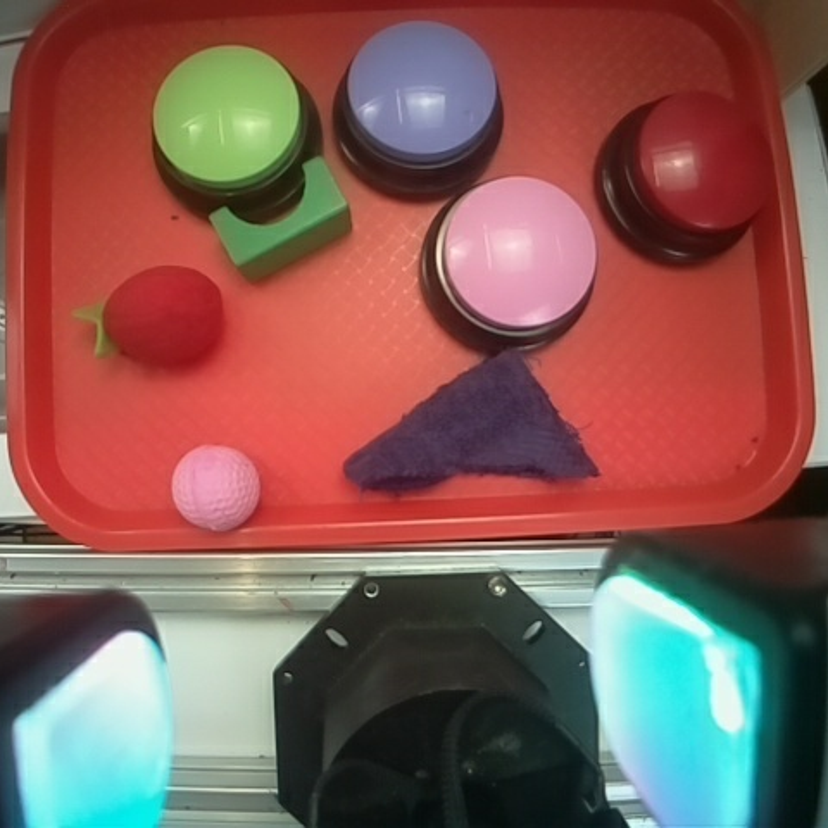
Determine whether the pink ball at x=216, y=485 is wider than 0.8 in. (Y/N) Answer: Y
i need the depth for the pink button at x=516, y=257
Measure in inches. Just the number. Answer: 10.4
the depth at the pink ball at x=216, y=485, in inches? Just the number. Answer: 10.2
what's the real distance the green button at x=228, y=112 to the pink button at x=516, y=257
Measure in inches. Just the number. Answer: 5.9
